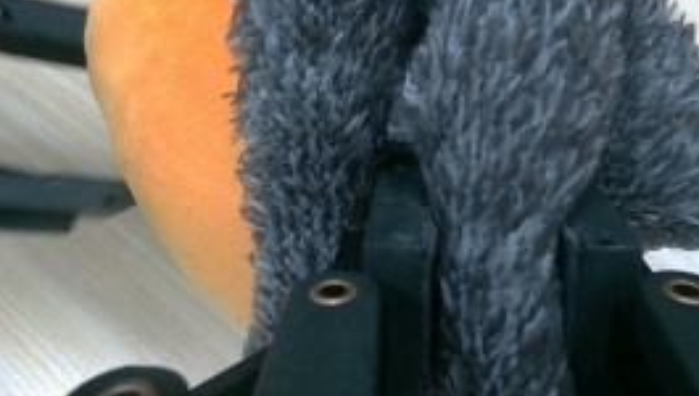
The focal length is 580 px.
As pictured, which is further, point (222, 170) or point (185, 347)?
point (185, 347)

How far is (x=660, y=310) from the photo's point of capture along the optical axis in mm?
62

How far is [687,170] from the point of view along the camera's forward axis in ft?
0.286

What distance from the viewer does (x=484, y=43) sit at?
2.75 inches

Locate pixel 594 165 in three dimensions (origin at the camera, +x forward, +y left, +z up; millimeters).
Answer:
(74, -34, 4)

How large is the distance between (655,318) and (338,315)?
0.036 m

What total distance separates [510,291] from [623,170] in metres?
0.035

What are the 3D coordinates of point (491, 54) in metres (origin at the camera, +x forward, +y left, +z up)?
(0.070, -0.018, 0.018)

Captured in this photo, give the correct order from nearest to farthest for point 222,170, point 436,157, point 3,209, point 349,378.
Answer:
point 349,378 < point 436,157 < point 222,170 < point 3,209

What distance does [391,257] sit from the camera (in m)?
0.072

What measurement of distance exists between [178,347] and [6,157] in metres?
0.106

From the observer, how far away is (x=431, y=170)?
0.077 meters

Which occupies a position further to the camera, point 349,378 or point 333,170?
point 333,170

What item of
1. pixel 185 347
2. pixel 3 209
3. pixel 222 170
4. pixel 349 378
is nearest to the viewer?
pixel 349 378

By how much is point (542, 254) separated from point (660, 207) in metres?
0.034

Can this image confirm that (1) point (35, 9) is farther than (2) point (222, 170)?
Yes

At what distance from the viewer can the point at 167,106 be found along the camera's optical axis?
9.9 centimetres

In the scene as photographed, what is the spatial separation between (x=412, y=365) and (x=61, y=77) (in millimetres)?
226

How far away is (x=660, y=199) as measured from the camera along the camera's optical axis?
0.091 meters

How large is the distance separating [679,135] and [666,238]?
2.2cm

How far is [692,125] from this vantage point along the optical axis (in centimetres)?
8.5

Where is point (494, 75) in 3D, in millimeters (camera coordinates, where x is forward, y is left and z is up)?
(70, -18, 15)

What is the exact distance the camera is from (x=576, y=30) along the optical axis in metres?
0.067
